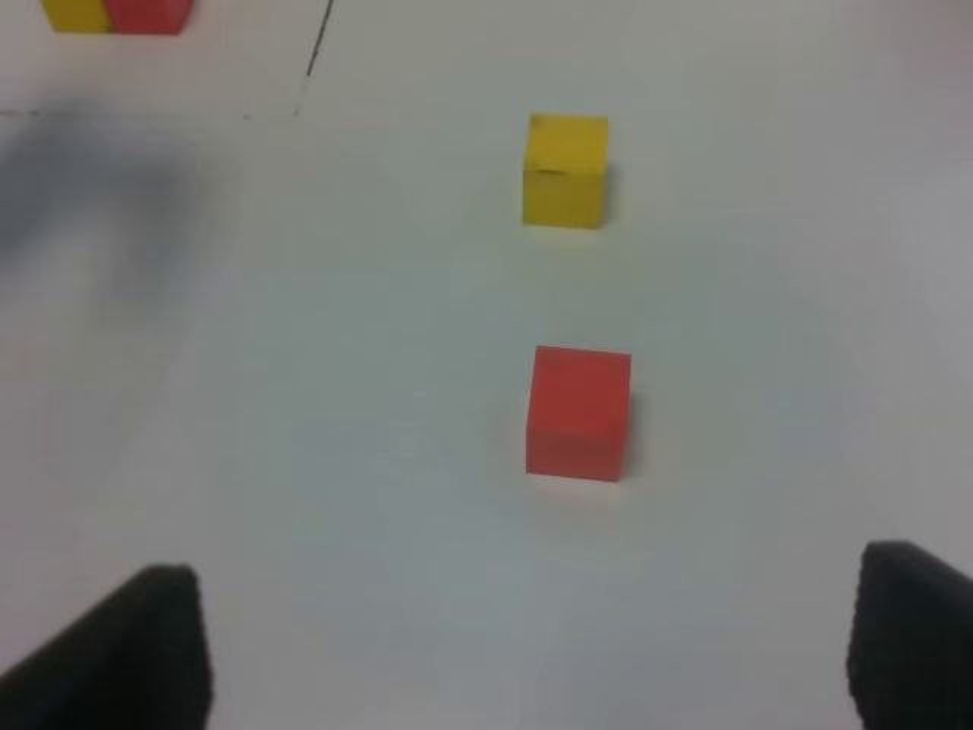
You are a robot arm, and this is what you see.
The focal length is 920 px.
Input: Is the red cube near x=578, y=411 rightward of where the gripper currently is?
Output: yes
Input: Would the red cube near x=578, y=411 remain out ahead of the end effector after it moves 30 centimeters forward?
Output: no
